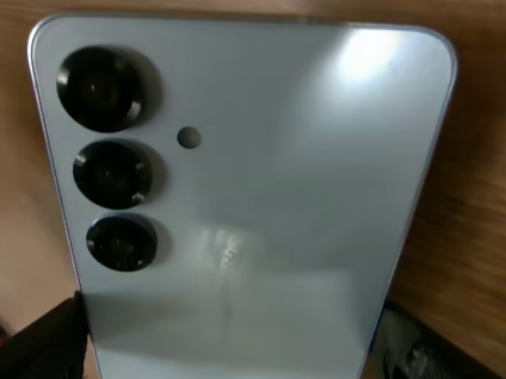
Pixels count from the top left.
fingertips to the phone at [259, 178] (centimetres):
4.2
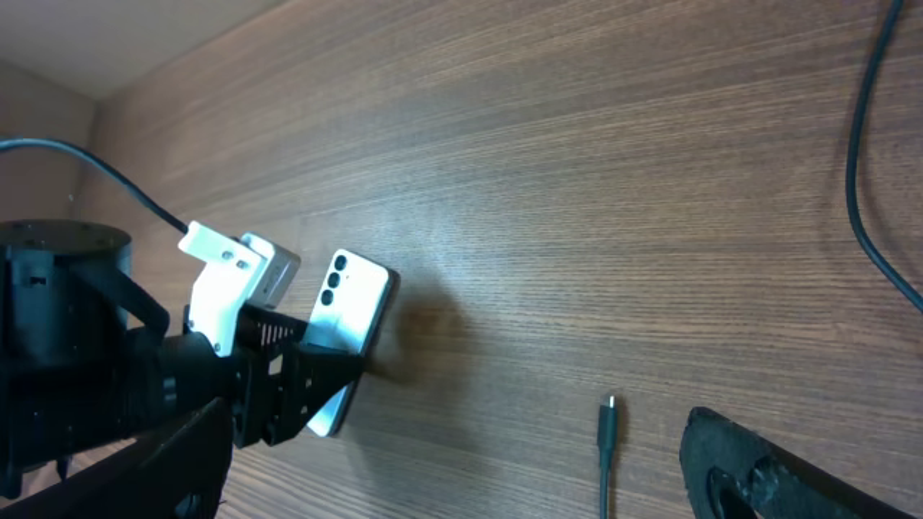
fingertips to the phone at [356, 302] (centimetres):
29.3
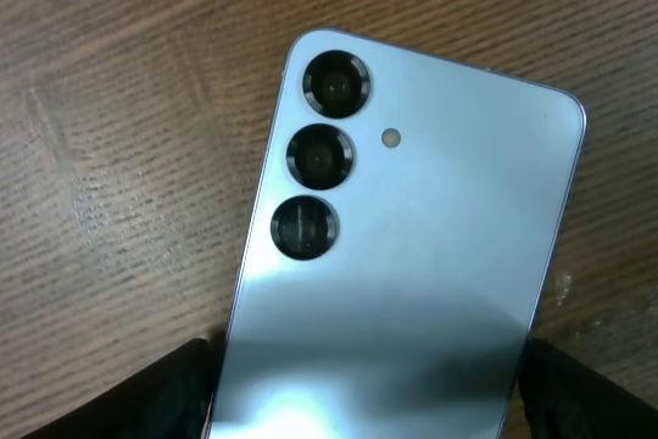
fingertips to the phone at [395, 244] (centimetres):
2.9
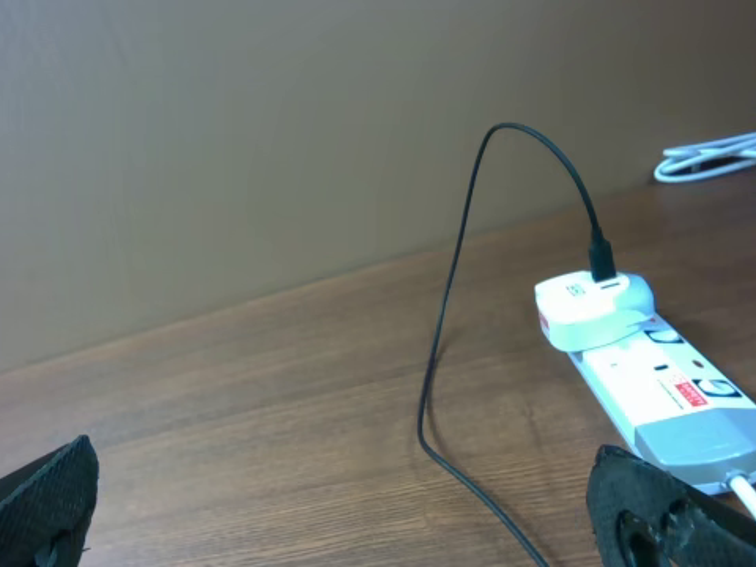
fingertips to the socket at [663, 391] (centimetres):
27.0
